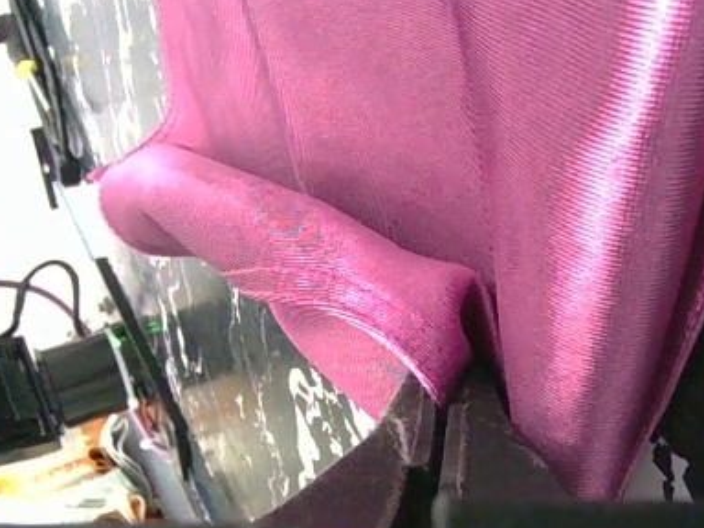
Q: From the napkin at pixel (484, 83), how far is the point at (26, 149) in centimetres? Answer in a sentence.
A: A string stretched from the napkin at pixel (484, 83) to the point at (26, 149) would measure 77.4 centimetres.
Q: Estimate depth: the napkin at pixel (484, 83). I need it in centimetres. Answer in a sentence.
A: Measured from the camera, the napkin at pixel (484, 83) is 11.8 centimetres away.
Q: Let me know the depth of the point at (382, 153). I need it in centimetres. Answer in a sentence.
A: The camera depth at the point at (382, 153) is 16.2 centimetres.
